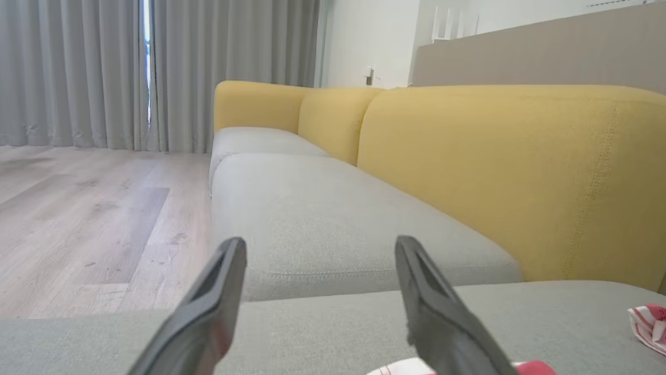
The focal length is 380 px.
For point (x=296, y=107) versus point (x=418, y=125), closer to the camera is point (x=418, y=125).
Of point (x=134, y=237) and point (x=355, y=125), the one with the larger depth is point (x=355, y=125).
The camera is separated from point (x=108, y=326) by 0.34 metres.
Point (x=170, y=276) lies at roughly 1.17 metres from the camera.
